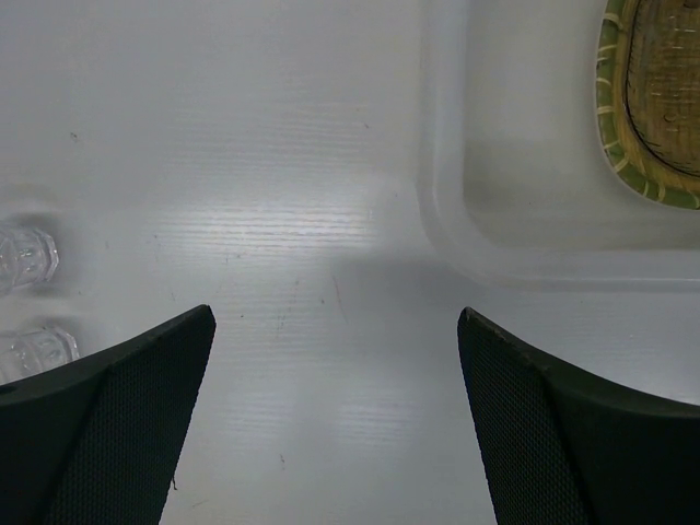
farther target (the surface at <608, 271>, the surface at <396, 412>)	The surface at <396, 412>.
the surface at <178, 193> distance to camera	31 cm.
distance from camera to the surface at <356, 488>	32 cm.
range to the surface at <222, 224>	31 cm.
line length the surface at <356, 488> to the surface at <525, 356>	27 cm.
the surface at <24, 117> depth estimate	31 cm.
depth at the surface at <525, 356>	10 cm.
